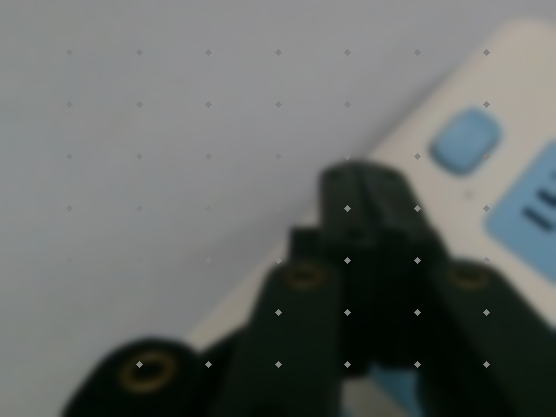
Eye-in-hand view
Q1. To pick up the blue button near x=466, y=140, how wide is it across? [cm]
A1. roughly 1.2 cm

